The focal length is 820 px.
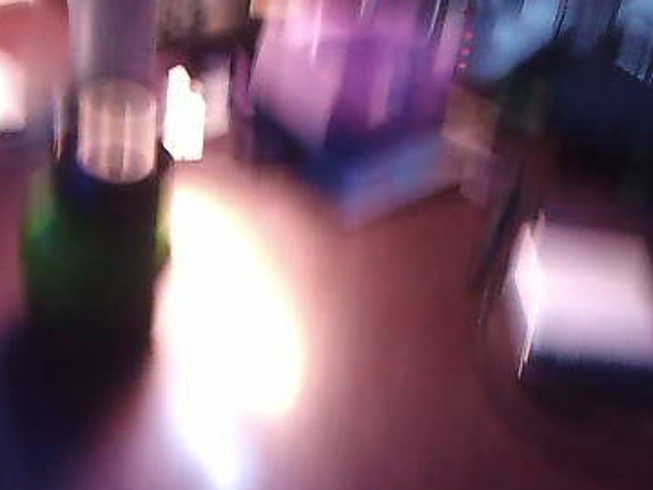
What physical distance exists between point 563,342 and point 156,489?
0.235 meters

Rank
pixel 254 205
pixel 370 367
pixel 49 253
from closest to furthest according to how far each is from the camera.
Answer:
pixel 49 253 → pixel 370 367 → pixel 254 205

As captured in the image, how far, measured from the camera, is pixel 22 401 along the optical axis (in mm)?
384

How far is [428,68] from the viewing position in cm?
62.3

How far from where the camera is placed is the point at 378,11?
2.015 ft

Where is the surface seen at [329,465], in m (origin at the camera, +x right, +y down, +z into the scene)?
(0.001, 0.103, 0.388)

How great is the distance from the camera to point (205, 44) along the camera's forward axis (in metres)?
0.688

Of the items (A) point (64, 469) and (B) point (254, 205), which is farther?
(B) point (254, 205)

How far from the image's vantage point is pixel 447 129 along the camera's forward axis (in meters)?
0.643

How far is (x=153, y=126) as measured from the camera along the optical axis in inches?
15.75

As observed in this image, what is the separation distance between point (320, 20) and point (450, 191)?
0.152 metres

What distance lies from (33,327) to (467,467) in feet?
0.751

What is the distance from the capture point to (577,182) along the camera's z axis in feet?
2.065

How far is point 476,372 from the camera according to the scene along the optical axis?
1.489 ft

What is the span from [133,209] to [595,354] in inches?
10.39

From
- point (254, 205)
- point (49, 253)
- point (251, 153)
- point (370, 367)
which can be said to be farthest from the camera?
point (251, 153)

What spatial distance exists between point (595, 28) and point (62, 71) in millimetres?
527

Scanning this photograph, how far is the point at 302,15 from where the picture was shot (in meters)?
0.584

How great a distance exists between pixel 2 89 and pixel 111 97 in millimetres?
228

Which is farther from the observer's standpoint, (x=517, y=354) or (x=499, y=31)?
(x=499, y=31)

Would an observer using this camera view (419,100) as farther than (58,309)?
Yes

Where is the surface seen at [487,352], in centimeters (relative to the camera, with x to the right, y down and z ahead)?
(9.0, 6.0, 46.7)

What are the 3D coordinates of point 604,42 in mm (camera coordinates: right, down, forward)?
(275, -201, 833)
